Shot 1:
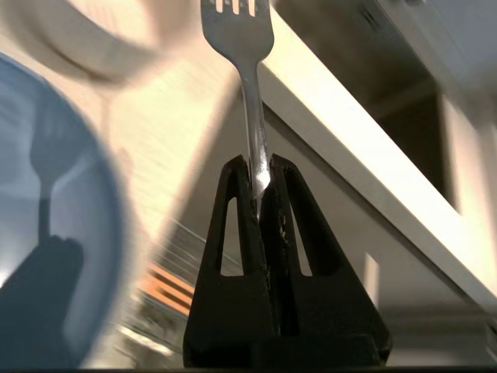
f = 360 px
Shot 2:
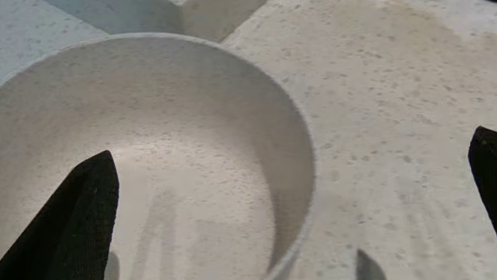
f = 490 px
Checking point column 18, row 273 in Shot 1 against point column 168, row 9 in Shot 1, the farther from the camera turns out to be point column 168, row 9 in Shot 1.
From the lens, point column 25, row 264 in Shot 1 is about 17 centimeters away.
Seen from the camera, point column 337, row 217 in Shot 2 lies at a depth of 20 centimeters.
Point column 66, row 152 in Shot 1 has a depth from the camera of 20 centimeters.
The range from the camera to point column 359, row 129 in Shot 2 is 23 centimeters.
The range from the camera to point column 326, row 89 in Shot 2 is 25 centimeters.
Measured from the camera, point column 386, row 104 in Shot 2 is 24 centimeters away.
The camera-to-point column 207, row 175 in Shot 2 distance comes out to 21 centimeters.
